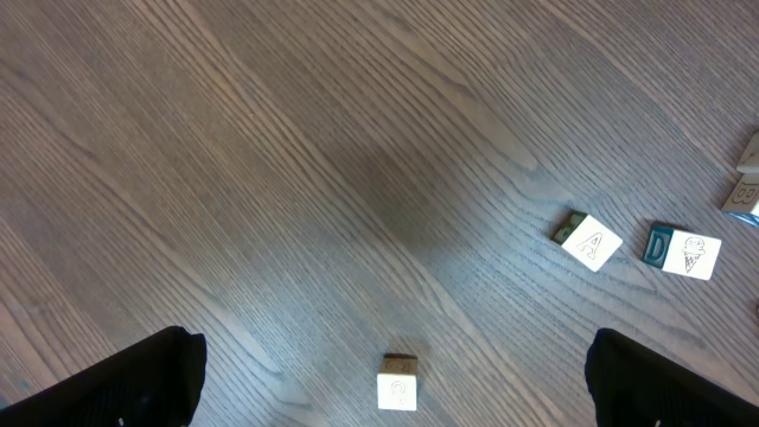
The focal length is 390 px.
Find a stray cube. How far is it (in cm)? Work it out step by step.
Pixel: (396, 377)
Endpoints: (377, 382), (415, 383)
Size in the image = √((415 − 377)² + (383 − 382)²) = 38 px
Real size ≈ 3.0 cm
Depth = focal length × real size ÷ size in the image = 390 × 3.0 ÷ 38 = 30.8 cm
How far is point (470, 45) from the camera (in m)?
0.297
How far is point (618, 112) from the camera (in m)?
0.285
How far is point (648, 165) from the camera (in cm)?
28.5
